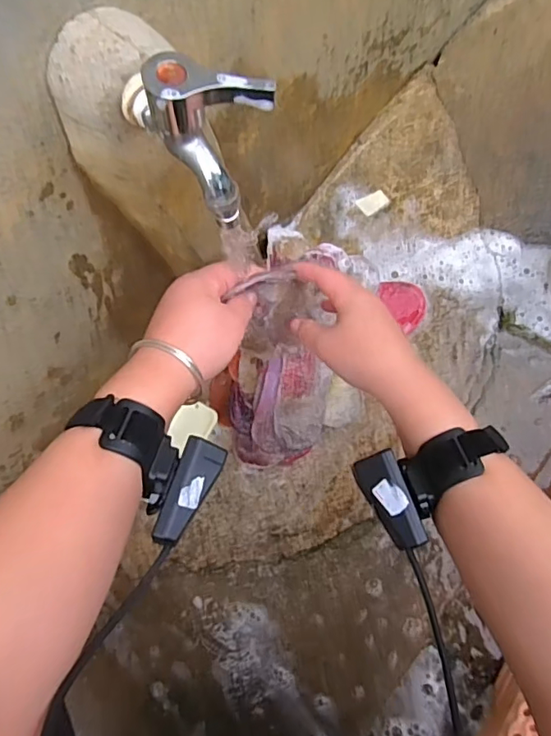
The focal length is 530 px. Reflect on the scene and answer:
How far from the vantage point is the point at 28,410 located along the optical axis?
1.696ft

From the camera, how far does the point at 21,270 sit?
394 mm

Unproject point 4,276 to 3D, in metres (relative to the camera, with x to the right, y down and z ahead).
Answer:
(-0.186, -0.064, 0.386)

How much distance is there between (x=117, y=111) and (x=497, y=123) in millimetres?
633

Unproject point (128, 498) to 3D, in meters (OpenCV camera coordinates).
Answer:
(-0.086, 0.078, 0.327)

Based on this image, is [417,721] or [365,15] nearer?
[365,15]

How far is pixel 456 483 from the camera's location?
0.344 m

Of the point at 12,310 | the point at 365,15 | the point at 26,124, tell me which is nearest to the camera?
the point at 26,124

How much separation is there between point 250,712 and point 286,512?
0.230 m

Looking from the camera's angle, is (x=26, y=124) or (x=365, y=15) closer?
(x=26, y=124)

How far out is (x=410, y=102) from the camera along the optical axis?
2.483ft

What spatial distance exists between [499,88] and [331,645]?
0.797m

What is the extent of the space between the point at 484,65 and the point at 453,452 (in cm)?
68.4

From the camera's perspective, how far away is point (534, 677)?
28.7cm

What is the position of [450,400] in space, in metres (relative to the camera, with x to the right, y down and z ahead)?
(0.126, 0.023, 0.372)

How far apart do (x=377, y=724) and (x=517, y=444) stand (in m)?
0.372

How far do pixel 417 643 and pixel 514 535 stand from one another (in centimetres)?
38.0

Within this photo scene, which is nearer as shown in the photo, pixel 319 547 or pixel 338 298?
pixel 338 298

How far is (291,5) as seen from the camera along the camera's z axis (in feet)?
1.461

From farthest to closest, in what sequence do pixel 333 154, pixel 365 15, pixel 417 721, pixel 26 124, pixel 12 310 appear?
pixel 333 154
pixel 417 721
pixel 365 15
pixel 12 310
pixel 26 124

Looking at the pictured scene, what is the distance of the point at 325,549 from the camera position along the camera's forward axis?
2.142 feet

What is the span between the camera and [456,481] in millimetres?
345

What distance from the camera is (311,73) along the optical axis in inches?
21.21
